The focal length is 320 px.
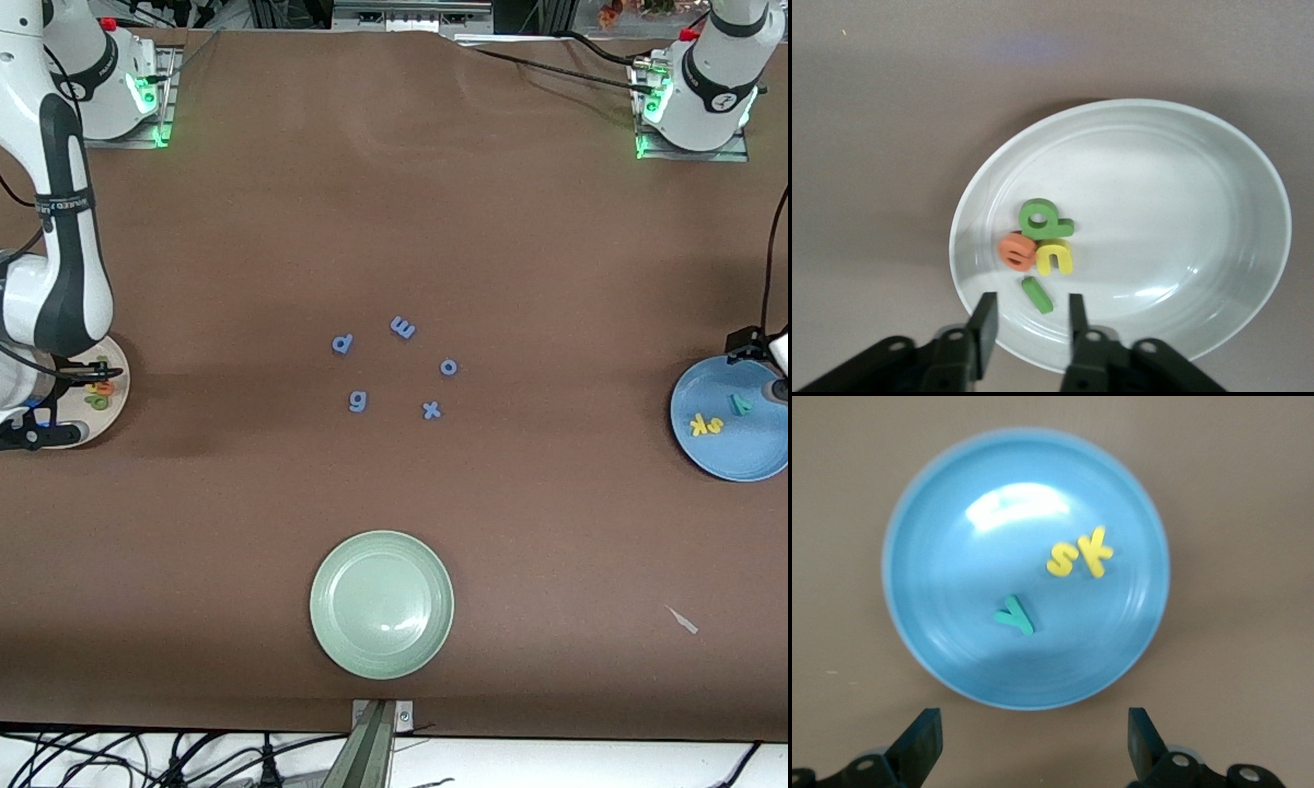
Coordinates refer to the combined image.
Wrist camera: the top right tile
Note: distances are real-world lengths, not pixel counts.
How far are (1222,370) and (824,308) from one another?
32.3 cm

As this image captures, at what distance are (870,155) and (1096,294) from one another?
17.2 cm

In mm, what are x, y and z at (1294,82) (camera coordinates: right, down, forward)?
(127, -60, 165)

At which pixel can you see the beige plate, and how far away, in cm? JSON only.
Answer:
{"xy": [1216, 204], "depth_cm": 19.1}

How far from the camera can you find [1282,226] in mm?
175

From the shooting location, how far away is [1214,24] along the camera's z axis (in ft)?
0.506

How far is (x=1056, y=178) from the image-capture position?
186mm

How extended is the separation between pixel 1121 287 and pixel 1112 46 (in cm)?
15.3

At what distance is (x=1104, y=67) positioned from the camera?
0.536 ft

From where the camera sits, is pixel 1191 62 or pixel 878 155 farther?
pixel 878 155

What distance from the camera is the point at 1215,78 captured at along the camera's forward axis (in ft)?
0.541

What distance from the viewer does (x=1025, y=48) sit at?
160 millimetres

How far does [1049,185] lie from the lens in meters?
0.188

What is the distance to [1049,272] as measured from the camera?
0.206m

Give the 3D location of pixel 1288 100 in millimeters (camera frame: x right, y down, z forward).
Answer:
(126, -52, 169)

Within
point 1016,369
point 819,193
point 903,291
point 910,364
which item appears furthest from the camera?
point 1016,369

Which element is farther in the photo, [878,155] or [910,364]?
[878,155]

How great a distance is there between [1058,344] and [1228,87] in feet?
0.666
